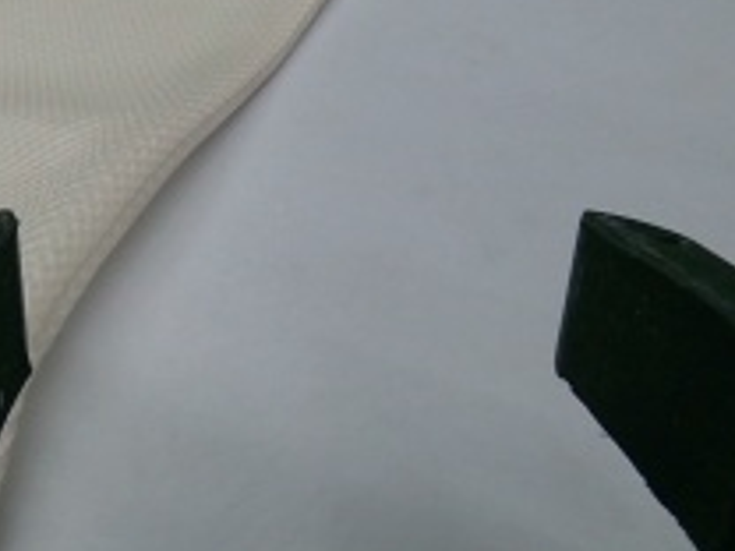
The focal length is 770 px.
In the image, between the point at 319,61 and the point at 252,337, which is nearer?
the point at 252,337

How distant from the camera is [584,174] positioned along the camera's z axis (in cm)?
25.4

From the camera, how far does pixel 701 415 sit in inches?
3.35

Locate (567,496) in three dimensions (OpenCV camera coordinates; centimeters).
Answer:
(4.3, 4.8, 18.3)

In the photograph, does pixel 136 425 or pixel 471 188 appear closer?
pixel 136 425

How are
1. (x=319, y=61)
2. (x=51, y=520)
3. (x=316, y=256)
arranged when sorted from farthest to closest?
(x=319, y=61) > (x=316, y=256) > (x=51, y=520)

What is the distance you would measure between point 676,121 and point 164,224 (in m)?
0.173

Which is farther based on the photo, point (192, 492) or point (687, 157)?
point (687, 157)

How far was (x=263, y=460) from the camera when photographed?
7.08 inches

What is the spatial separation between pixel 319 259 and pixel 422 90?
0.090 m

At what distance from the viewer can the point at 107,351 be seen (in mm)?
194

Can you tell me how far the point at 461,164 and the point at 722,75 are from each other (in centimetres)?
10.9

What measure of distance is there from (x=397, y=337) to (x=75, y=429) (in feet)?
0.278

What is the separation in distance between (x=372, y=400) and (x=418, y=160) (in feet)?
0.300

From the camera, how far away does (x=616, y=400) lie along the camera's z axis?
3.84 inches

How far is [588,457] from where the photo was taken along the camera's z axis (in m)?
0.190

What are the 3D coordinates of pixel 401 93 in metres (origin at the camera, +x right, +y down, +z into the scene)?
(0.011, -0.065, 0.276)

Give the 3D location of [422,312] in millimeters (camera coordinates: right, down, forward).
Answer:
(14, 10, 212)

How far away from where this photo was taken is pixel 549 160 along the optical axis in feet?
0.844

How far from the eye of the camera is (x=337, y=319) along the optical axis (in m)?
0.209

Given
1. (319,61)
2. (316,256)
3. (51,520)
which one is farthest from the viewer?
(319,61)

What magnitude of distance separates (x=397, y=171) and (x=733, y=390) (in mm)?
175

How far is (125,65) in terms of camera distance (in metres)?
0.275
